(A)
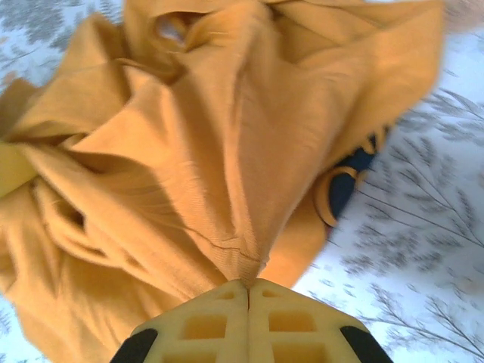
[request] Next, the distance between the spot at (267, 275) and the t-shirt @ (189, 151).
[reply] ~9.7 cm.
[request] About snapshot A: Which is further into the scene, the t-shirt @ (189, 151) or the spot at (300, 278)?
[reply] The spot at (300, 278).
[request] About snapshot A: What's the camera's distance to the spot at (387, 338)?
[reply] ~17.7 cm.
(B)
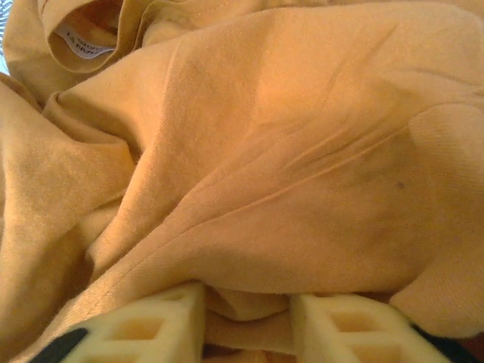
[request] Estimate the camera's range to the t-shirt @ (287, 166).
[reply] ~7.6 cm.
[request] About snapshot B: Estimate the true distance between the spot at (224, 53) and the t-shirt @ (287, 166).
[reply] ~4.0 cm.
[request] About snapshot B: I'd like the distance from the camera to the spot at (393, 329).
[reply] ~6.2 cm.
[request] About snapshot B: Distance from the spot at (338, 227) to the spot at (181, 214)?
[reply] ~4.0 cm.
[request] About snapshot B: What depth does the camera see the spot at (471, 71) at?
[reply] ~6.9 cm.
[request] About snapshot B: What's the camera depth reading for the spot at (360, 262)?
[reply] ~7.1 cm.
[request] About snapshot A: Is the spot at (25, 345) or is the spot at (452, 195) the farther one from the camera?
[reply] The spot at (25, 345).
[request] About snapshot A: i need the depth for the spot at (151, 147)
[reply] ~16.2 cm.
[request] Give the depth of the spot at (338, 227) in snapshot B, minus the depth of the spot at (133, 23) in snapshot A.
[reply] -17.0 cm.
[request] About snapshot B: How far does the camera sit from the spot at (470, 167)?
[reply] ~6.2 cm.
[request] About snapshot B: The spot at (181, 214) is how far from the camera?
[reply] ~7.8 cm.
